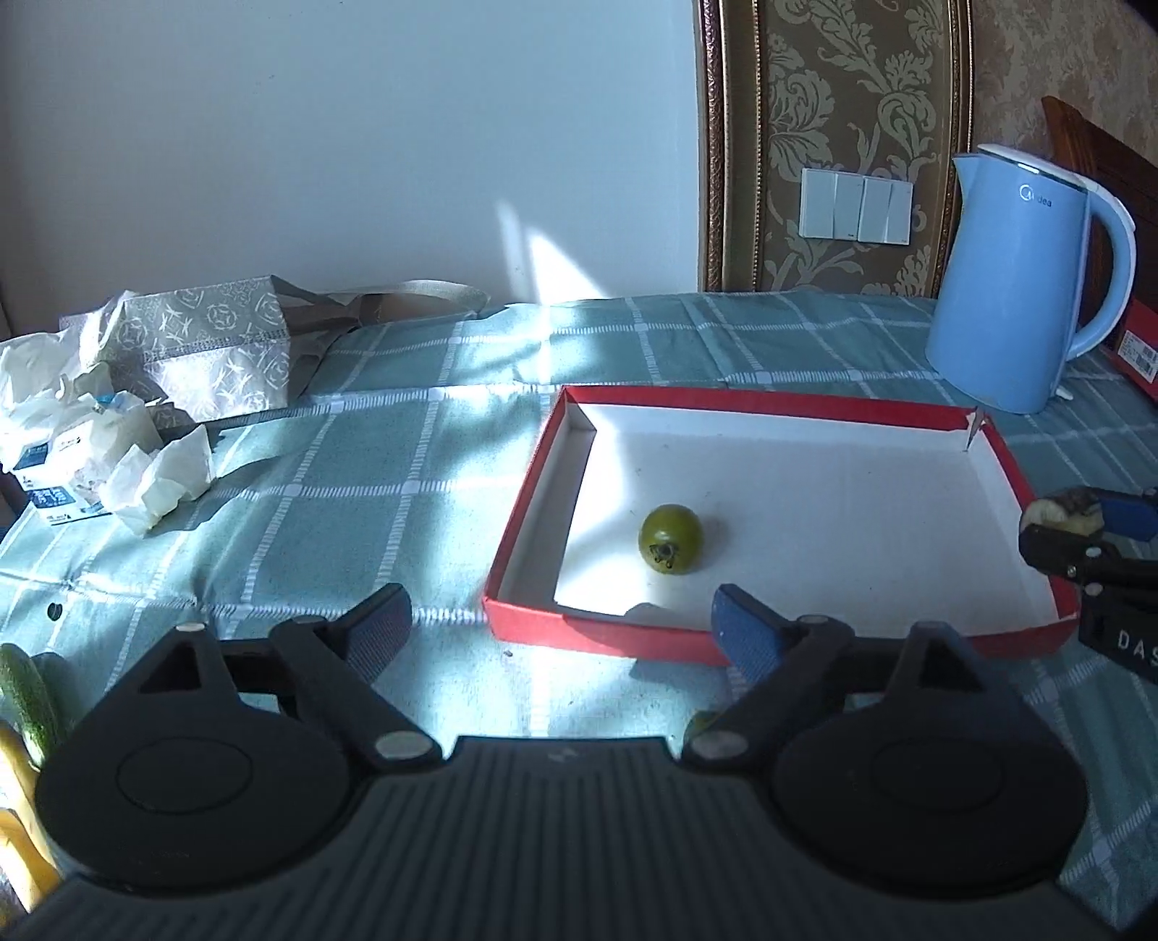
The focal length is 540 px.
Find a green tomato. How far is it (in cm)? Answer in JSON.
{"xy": [669, 534], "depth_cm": 25.6}
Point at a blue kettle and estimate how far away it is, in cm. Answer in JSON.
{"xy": [1003, 338], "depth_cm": 35.1}
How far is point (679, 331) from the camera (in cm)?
50.0
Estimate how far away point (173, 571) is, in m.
0.294
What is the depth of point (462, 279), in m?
0.708
